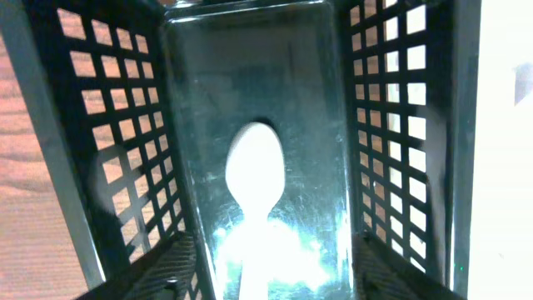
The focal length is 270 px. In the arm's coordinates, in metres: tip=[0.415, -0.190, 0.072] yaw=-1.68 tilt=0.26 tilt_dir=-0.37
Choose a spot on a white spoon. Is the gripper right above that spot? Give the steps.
White spoon: pixel (254, 165)
Where the gripper would land: (260, 191)
Offset right in the picture ≈ -0.004 m
Offset up in the picture ≈ 0.015 m
Picture right, in the arm's axes = (cos(yaw), sin(yaw)) = (cos(-1.68), sin(-1.68)) = (-0.109, -0.994)
Picture up, in the arm's axes = (-sin(yaw), cos(yaw)) = (0.994, -0.109)
Move = offset right × picture right + offset up × picture up = -0.004 × (-0.109, -0.994) + 0.015 × (0.994, -0.109) = (0.015, 0.002) m
New position = tip + move = (0.415, -0.190) + (0.015, 0.002) = (0.430, -0.188) m
Length of the move = √(0.015² + 0.002²) = 0.015 m
Lined up (within 0.02 m)? 0.015 < 0.02, so yes
